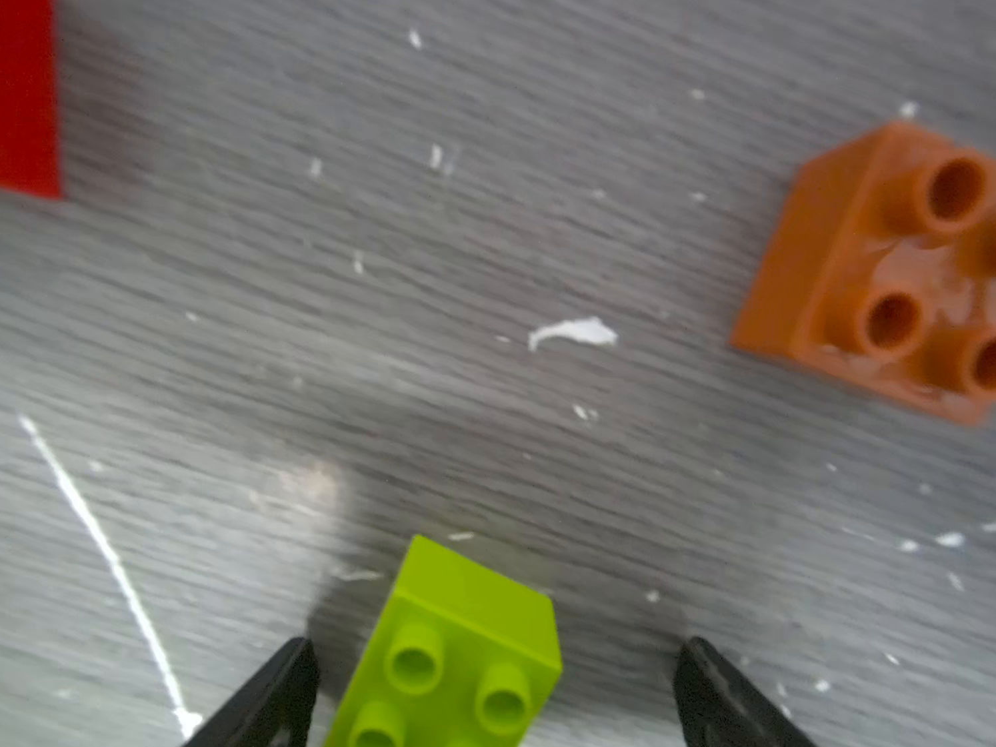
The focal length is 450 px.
how much left or right till im lined up with the orange-brown square brick at x=913, y=277
=> right by 0.055 metres
how much left or right till im lined up with the lime green lego brick at x=448, y=693
=> left by 0.010 metres
